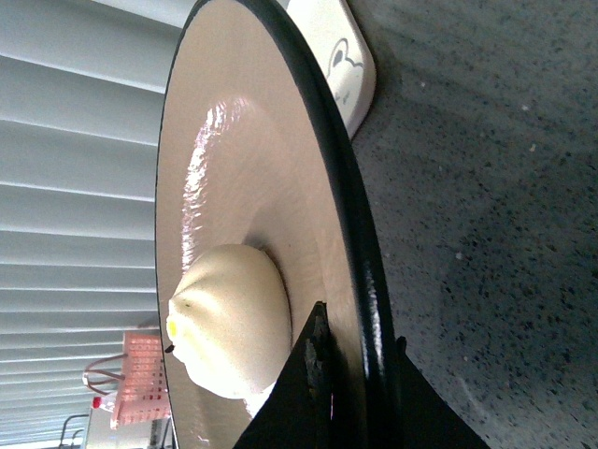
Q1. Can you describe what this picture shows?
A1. A tilted close-up shows a round, dark-rimmed pan with a pale, rounded bun-like object in it on a dark speckled surface, with black gripper parts at the bottom and a pink basket near a ridged pale backdrop.

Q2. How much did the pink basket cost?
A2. The photo can't tell me that.

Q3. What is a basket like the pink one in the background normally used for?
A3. It is normally used for holding or carrying small items.

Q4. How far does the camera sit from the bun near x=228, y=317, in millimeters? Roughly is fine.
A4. Depth: 134 millimetres.

